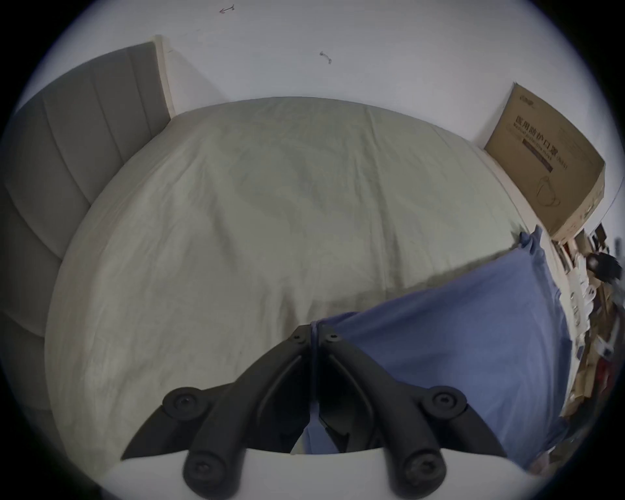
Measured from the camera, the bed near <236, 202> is 20.0 centimeters away.
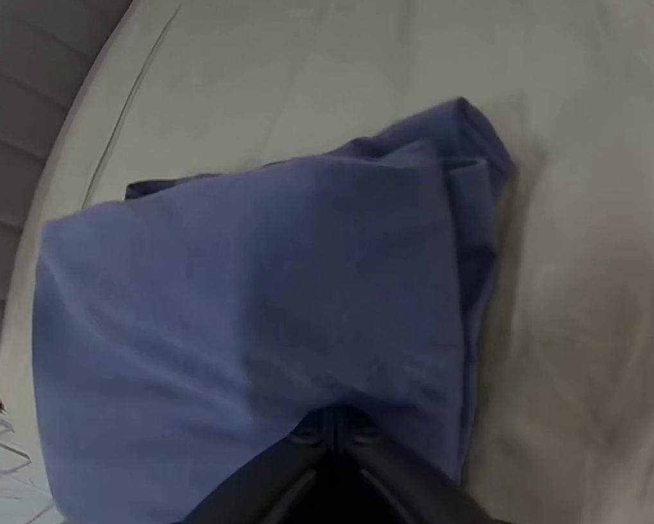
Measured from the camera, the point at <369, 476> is 7.0 centimeters away.
